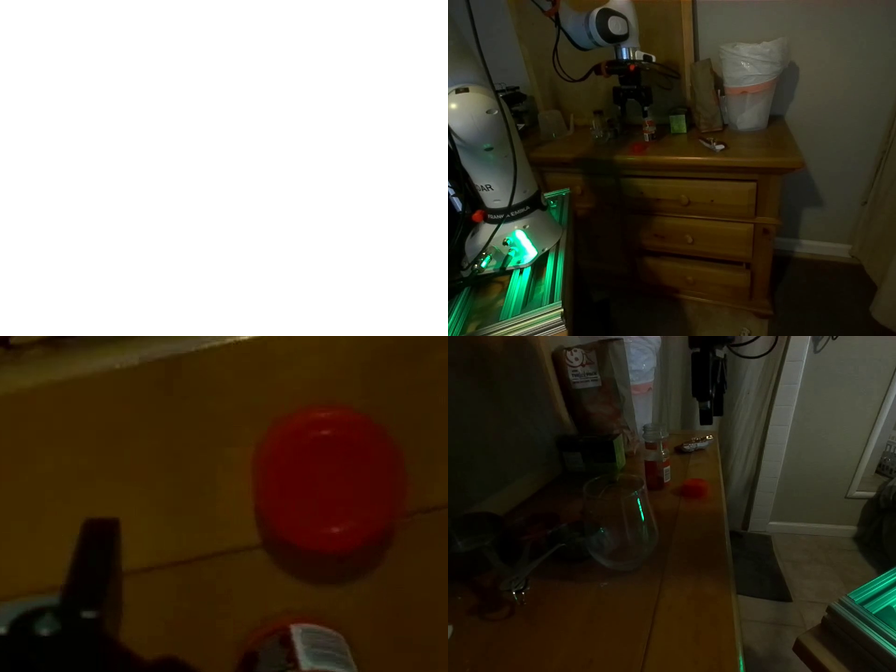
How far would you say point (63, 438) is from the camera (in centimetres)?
29.0

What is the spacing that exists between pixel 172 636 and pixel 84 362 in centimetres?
11.6

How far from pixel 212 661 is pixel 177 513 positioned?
0.219ft

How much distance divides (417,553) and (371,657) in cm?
4.9

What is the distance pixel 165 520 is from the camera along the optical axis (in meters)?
0.304

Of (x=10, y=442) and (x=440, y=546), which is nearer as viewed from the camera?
(x=10, y=442)

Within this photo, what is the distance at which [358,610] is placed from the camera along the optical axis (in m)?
0.322

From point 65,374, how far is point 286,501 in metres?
0.093

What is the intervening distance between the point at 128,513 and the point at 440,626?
134 millimetres

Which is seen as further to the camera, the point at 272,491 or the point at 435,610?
the point at 435,610

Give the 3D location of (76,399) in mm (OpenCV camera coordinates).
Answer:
(-55, -39, 285)

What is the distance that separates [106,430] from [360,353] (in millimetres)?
98

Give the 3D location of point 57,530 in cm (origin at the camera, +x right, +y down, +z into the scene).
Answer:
(-6.5, 1.0, 30.3)

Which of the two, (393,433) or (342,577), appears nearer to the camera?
(393,433)

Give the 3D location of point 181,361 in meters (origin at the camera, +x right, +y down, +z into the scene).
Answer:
(-0.016, -0.052, 0.283)

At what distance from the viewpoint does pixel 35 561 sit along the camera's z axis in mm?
307

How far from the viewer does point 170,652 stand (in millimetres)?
325

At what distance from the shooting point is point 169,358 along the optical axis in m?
0.282

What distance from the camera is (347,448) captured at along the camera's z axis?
28.3 centimetres

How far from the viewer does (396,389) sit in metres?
0.290

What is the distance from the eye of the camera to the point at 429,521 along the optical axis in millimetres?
309
